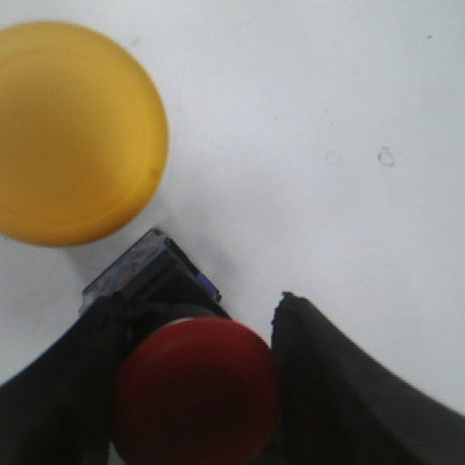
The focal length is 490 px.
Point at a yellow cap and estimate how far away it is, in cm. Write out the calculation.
Pixel: (52, 122)
Edge pixels: (51, 22), (51, 245)
Apparent size = 245 - 22 = 223 px
True size ≈ 3.7 cm
Depth = focal length * true size / apparent size = 490 * 3.7 / 223 = 8.1 cm
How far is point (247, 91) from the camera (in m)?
0.172
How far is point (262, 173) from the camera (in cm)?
18.0
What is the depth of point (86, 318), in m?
0.109
